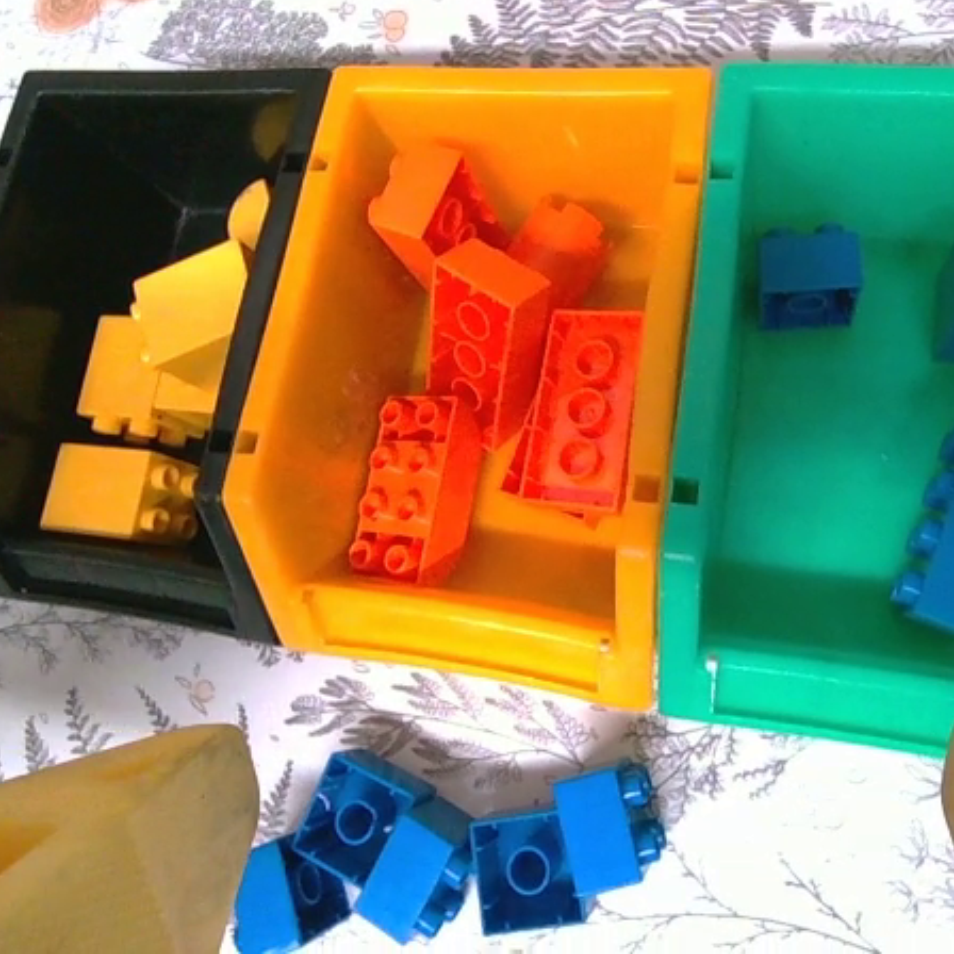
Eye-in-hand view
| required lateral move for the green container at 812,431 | Right. |
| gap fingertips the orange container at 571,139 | 21.0 centimeters. |
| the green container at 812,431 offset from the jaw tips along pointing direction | 18.3 centimeters. |
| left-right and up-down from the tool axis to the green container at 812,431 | Right: 7.4 centimeters, down: 4.2 centimeters. |
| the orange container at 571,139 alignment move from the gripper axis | Left: 0.5 centimeters, up: 4.8 centimeters. |
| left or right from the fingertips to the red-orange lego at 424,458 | Left. |
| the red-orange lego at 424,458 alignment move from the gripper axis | Left: 5.3 centimeters, down: 4.7 centimeters. |
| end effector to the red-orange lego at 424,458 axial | 17.3 centimeters. |
